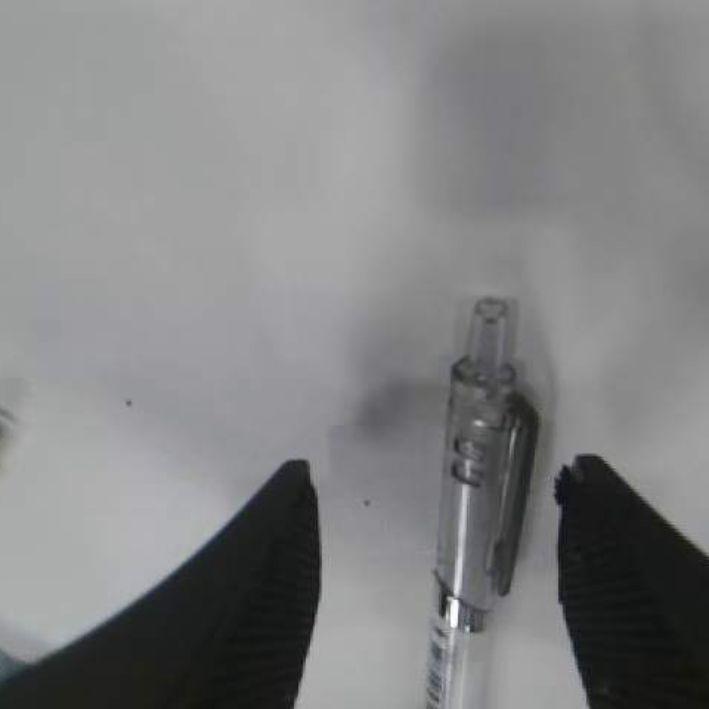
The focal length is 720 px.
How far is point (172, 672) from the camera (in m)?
0.064
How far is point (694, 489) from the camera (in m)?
0.134
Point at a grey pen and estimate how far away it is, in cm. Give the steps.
Pixel: (492, 421)
Endpoints: (441, 502), (524, 508)
Apparent size = √((524 − 441)² + (508 − 502)²) = 83 px
True size ≈ 1.5 cm
Distance from the camera = focal length × true size ÷ apparent size = 720 × 1.5 ÷ 83 = 13.0 cm
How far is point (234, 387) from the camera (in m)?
0.129
